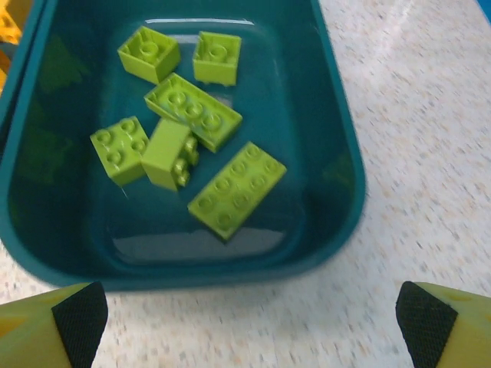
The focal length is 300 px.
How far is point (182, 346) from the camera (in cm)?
16.4
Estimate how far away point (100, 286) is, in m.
0.091
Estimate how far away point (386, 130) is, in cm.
23.6
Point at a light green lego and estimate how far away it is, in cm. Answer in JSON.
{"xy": [238, 189], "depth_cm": 19.1}
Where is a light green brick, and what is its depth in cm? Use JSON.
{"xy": [171, 151], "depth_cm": 18.5}
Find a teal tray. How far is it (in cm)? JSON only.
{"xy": [74, 228], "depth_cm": 16.9}
